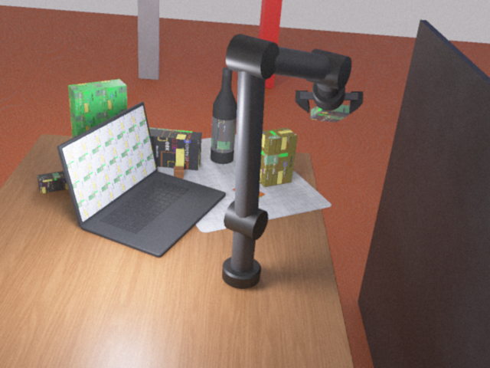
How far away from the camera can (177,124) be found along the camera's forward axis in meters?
3.642

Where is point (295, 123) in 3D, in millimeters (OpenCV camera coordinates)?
(334, -395, 3797)

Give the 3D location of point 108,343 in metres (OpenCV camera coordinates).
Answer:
(-0.269, 0.314, 1.136)

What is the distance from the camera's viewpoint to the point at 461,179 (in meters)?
1.355

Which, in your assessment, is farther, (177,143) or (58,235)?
(177,143)

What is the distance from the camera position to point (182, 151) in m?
1.755

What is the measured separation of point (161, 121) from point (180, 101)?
1.213 feet

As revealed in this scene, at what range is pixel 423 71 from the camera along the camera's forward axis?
1.678 meters

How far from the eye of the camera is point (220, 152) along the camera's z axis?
71.49 inches

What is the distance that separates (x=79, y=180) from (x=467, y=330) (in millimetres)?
973

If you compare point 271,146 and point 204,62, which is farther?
point 204,62

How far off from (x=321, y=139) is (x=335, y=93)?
7.691ft

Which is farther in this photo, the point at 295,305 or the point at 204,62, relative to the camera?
the point at 204,62

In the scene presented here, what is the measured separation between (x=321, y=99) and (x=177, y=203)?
51.5 cm

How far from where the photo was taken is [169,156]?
1.766m

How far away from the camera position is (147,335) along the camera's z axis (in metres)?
1.164

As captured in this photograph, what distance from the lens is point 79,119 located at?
170.6 centimetres
